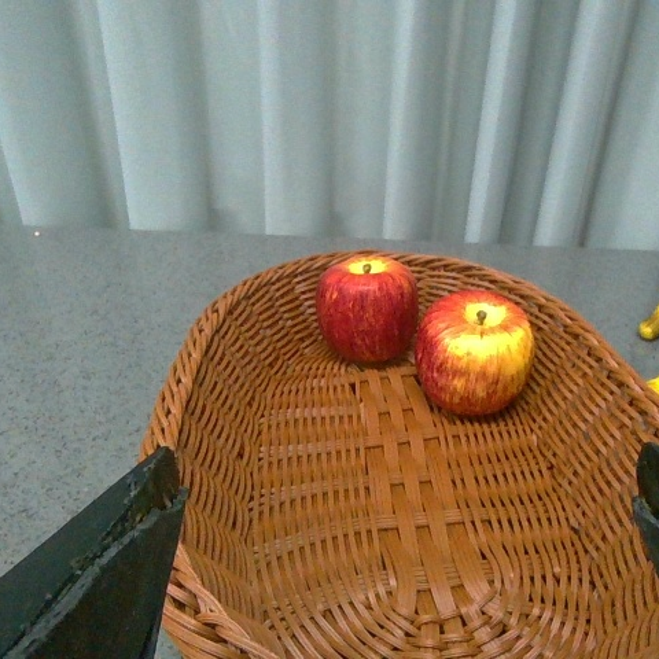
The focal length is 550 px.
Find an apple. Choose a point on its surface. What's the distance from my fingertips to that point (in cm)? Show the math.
Where the fingertips would meet: at (396, 453), depth ≈ 10.2 cm
Apple: at (475, 342), depth ≈ 30.5 cm
Ahead = object depth − fingertip depth = 30.5 − 10.2 = 20.3 cm
Right of the fingertips ≈ 6.2 cm
Down from the fingertips ≈ -1.9 cm
Total distance = √(ahead² + right² + down²) = √(20.3² + 6.2² + (-1.9)²) = 21.3 cm
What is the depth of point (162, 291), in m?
0.508
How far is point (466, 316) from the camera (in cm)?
32.0
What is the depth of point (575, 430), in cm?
29.7
